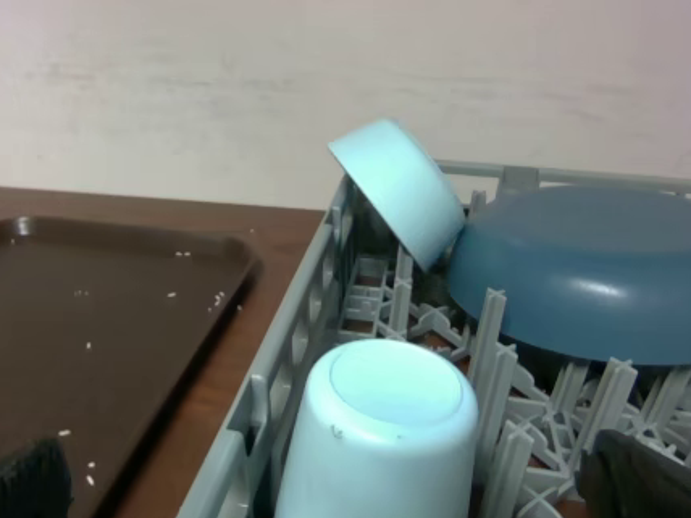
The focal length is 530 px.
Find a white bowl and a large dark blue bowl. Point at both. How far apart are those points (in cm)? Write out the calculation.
White bowl: at (391, 168), depth ≈ 33.4 cm
Large dark blue bowl: at (635, 276), depth ≈ 27.9 cm
Gap across the image ≈ 14.2 cm
Depth gap = 33.4 - 27.9 = 5.5 cm
Distance = √(gap across the image² + depth gap²) = √(14.2² + 5.5²) = 15.2 cm
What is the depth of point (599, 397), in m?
0.253
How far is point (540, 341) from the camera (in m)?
0.295
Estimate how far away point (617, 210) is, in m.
0.349
